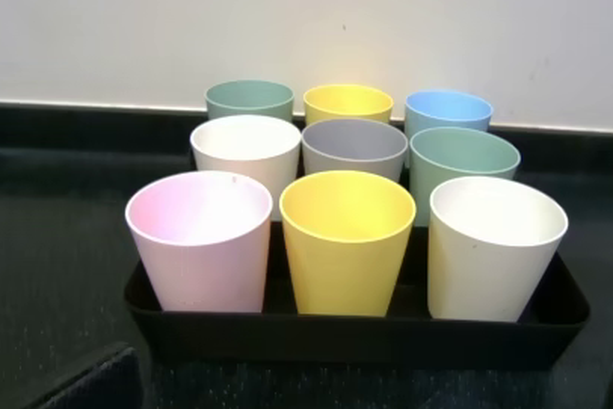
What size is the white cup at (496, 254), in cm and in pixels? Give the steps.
True span: about 9.3 cm
Endpoints: (494, 321), (500, 179)
Span in pixels = sqrt((500 - 494)^2 + (321 - 179)^2) = 142 px
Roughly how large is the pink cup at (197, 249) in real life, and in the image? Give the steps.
True span: about 8.2 cm
Endpoints: (196, 309), (200, 172)
Span in pixels = sqrt((200 - 196)^2 + (309 - 172)^2) = 137 px
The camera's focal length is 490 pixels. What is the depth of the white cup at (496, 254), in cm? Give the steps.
Distance from the camera = focal length * true span / span in pixels = 490 * 9.3 / 142 = 32.1 cm
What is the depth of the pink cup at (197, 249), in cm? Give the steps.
Distance from the camera = focal length * true span / span in pixels = 490 * 8.2 / 137 = 29.3 cm
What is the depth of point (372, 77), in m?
0.520
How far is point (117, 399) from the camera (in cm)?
8.9
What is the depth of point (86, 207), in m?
0.429
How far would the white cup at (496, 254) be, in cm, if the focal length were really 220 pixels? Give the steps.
Distance from the camera = focal length * true span / span in pixels = 220 * 9.3 / 142 = 14.4 cm
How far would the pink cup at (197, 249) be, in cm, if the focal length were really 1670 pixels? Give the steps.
Distance from the camera = focal length * true span / span in pixels = 1670 * 8.2 / 137 = 100.0 cm
